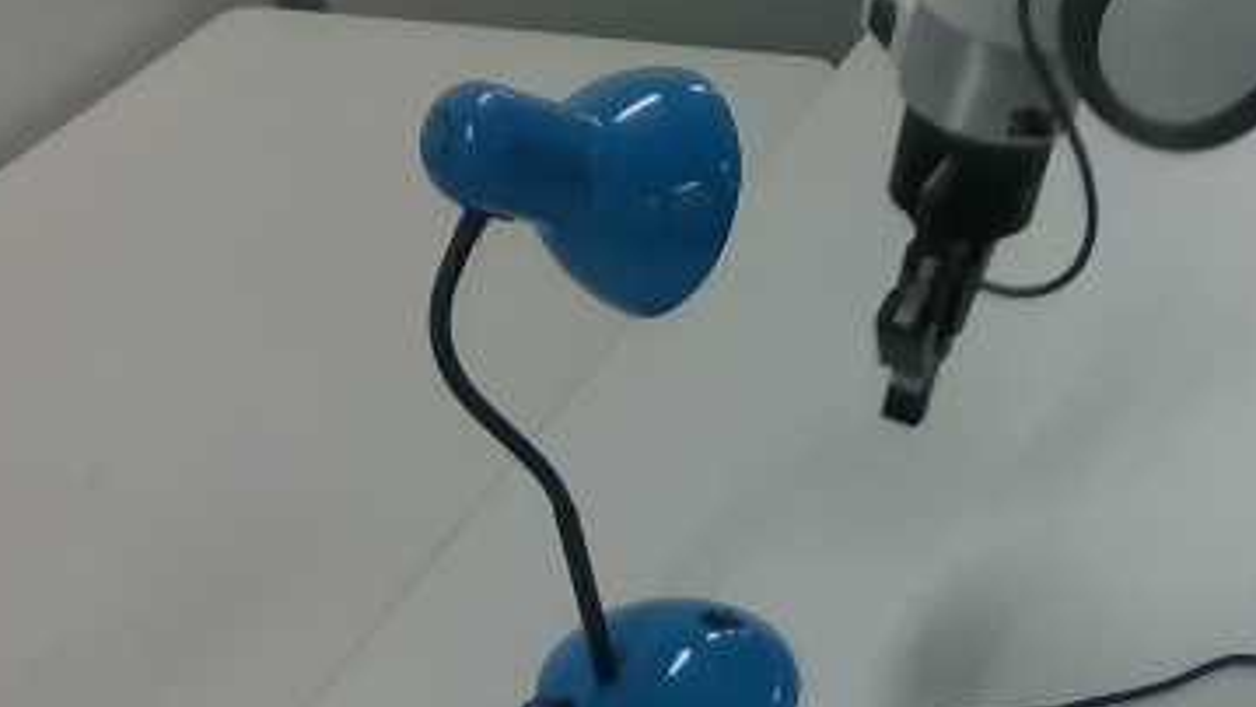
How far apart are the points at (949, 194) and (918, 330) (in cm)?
6.7
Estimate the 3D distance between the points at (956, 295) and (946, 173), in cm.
7.5
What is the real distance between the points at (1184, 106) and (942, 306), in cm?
22.6
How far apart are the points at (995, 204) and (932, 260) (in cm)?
4.3
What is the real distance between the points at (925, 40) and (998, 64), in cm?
3.9
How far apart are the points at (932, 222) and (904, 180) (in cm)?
2.5
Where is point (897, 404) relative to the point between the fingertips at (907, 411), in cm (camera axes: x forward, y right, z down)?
-1.7, -0.6, -0.3
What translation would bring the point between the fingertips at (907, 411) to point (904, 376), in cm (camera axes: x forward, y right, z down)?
-2.8, -0.3, -1.6
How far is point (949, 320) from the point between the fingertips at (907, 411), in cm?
7.4
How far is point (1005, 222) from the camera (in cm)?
102.7
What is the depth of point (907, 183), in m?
1.028
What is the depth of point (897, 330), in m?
1.042
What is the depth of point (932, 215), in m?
1.025
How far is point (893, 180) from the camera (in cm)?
103.9
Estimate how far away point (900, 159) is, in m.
1.031
